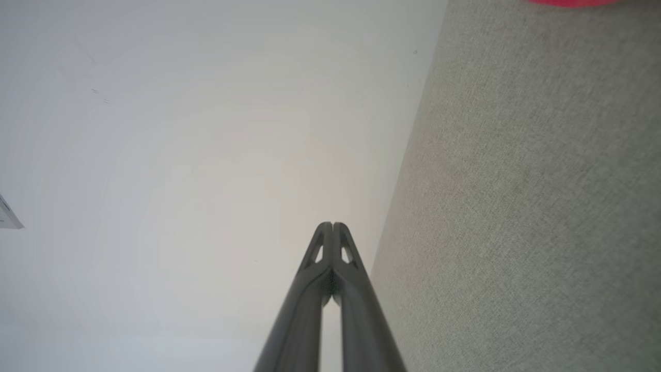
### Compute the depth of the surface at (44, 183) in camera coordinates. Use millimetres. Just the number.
508

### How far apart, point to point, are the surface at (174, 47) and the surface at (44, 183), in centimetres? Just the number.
41.4

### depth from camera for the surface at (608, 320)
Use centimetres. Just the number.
10.5

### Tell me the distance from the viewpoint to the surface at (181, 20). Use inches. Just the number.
16.6

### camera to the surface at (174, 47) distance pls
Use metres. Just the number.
0.438

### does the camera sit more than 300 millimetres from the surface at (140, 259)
Yep

